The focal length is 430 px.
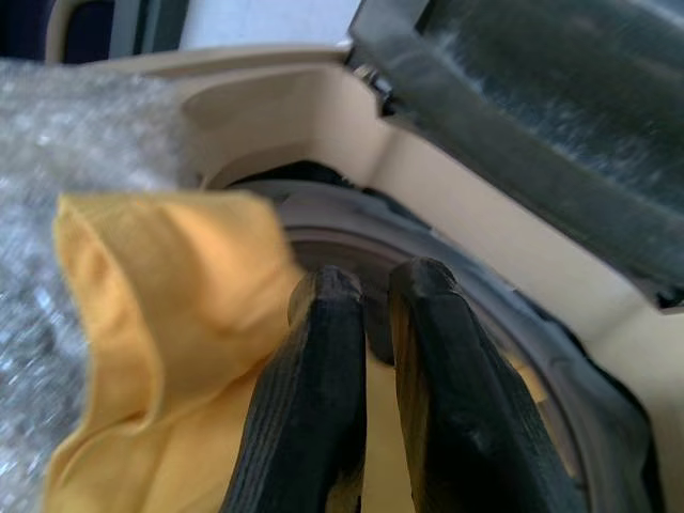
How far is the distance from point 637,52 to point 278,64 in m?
0.277

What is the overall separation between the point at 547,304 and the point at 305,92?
0.985ft

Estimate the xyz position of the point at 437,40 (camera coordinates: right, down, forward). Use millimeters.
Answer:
(80, -186, 377)

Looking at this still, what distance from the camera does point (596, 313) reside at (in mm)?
382

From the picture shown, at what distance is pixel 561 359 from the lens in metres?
0.426

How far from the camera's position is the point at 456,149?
389 millimetres

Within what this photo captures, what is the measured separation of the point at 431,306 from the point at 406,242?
0.376 metres

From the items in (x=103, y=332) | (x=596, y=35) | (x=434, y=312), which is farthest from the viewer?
(x=596, y=35)

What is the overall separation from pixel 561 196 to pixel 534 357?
0.550ft

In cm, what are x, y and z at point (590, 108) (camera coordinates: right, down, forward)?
(19.9, -11.7, 35.1)

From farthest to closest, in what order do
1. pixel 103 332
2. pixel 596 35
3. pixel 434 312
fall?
pixel 596 35
pixel 103 332
pixel 434 312

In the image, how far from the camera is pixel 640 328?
0.361 metres

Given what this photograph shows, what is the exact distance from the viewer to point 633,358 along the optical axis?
0.369 m

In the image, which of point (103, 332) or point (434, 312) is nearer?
point (434, 312)

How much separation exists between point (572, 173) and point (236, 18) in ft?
1.787

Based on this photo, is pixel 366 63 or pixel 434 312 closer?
pixel 434 312

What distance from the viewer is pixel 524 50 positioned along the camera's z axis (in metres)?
0.358

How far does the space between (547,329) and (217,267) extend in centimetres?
39.7

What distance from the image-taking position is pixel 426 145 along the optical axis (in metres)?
0.406

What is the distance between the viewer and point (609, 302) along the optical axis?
372mm

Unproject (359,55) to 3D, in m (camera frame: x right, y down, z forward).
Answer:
(0.013, -0.186, 0.404)

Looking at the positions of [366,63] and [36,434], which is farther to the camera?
[366,63]

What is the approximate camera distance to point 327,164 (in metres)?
0.443
